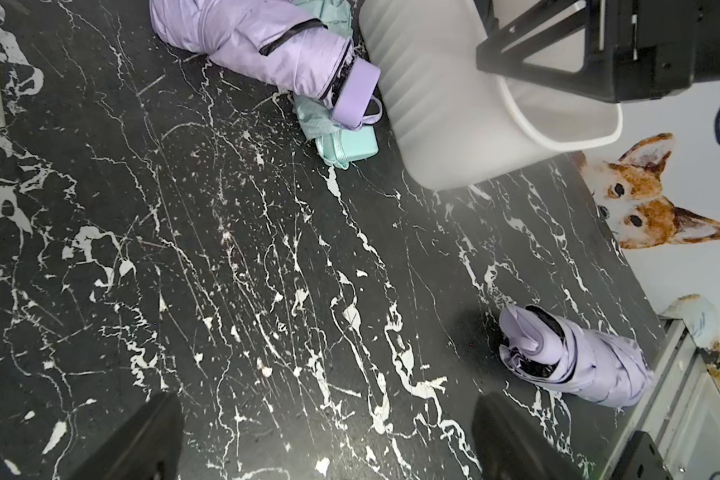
how about the storage box at 432,66, up or down from the gripper axis in the gripper cam?
Up.

Side of the storage box at 432,66 with respect to the end effector: left or right?
Right.

Vertically, in the gripper's view, how far is the lilac umbrella at 247,31 from the jaws' center line?
Up: 0.069 m.

Relative to where the hand is now, is the lilac umbrella at 247,31 left or right?
Left.

What's the forward offset of the lilac umbrella at 247,31 from the fingertips along the tool axis?
0.220 m.

Ignoring left-right and up-down, how far ahead of the fingers along the gripper's axis is the storage box at 432,66?
0.258 m.

